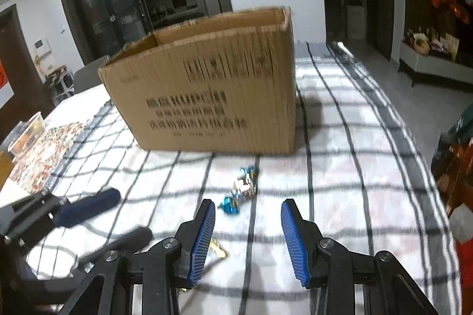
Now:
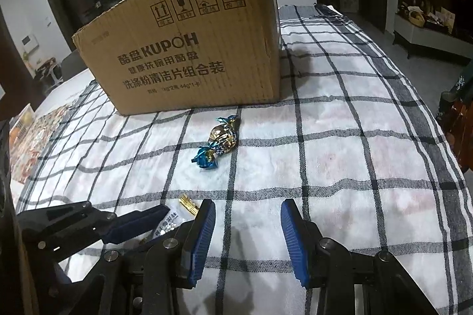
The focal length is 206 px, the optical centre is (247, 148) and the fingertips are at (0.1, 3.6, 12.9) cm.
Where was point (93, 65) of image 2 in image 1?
[118, 100]
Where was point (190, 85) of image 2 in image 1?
[215, 134]
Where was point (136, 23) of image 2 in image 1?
[167, 74]
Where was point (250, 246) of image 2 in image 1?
[267, 280]
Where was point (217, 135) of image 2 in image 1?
[239, 184]
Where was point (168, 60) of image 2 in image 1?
[196, 111]
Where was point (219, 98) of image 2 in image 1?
[240, 148]
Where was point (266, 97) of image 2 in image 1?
[283, 151]
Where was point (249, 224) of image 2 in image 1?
[266, 263]
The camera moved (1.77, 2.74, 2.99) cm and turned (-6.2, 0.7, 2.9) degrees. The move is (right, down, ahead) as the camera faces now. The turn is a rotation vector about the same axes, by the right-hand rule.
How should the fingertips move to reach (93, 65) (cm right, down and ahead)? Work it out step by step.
In image 1: (118, 100)
Lens distortion: too large to triangulate
Depth by eye ≈ 18.6 cm
Right of the camera ≈ -19.2 cm
Down from the camera ≈ -10.4 cm
Offset = (right, down, depth) - fingertips = (-19.2, -10.4, 18.6) - (0.1, 3.6, 12.9) = (-19.3, -14.0, 5.7) cm
Would closing now pinch that exact spot? no
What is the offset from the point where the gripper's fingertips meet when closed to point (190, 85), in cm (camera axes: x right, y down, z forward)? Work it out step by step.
In image 1: (215, 134)
Lens distortion: too large to triangulate
Depth by eye ≈ 20.4 cm
Right of the camera ≈ -6.0 cm
Down from the camera ≈ -6.7 cm
Offset = (right, down, depth) - fingertips = (-6.0, -6.7, 20.4) - (0.1, 3.6, 12.9) = (-6.1, -10.3, 7.5) cm
Would closing now pinch that exact spot? no
